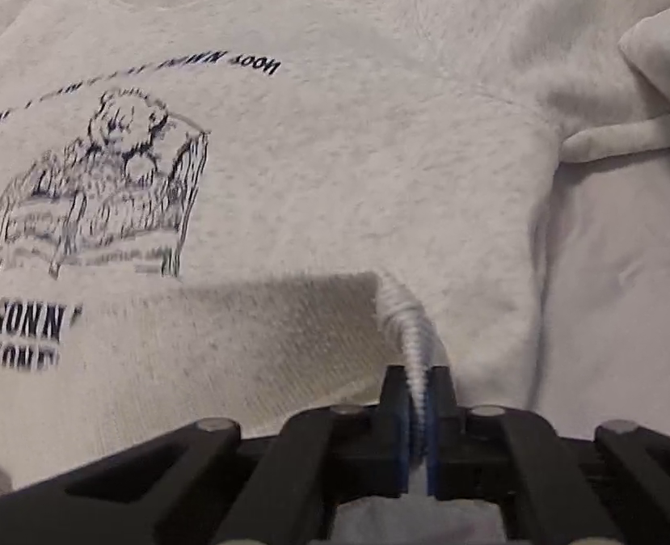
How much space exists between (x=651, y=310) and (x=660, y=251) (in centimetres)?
3.5

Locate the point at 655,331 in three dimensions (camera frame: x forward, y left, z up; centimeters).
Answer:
(26.9, -15.8, -3.2)

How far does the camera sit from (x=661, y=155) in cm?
30.6

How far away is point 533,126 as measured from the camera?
269 millimetres

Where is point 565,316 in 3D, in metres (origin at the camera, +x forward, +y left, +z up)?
(0.283, -0.114, -0.023)

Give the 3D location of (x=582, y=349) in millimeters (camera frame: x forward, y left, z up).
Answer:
(274, -119, -39)

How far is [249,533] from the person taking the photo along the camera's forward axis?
0.066m

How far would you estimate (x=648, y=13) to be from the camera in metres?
0.253

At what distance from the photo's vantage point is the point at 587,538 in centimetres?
5.9

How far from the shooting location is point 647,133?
292mm

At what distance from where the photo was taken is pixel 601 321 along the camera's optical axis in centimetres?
27.8

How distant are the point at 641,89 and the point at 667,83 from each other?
2.1 centimetres

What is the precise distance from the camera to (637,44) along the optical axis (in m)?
0.251

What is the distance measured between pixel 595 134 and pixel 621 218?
0.158ft

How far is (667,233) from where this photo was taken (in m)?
0.287
